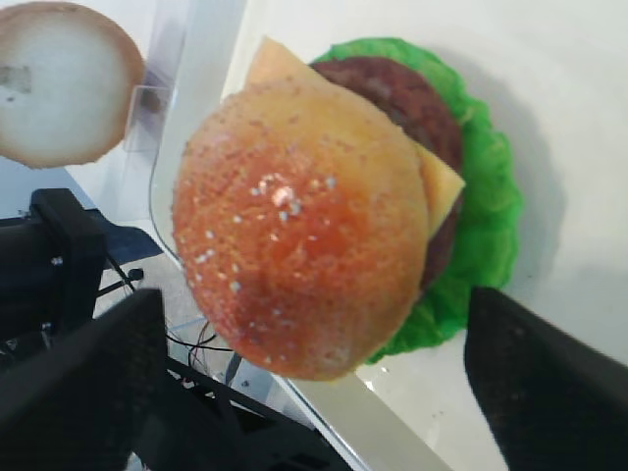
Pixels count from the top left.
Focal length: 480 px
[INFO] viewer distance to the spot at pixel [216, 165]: 0.137 m
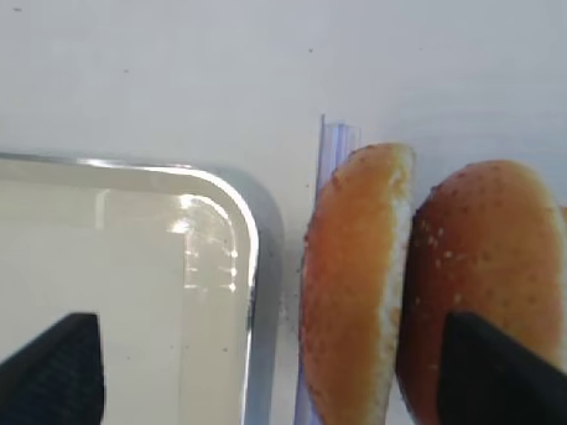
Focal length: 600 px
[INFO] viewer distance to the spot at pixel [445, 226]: 0.168 m
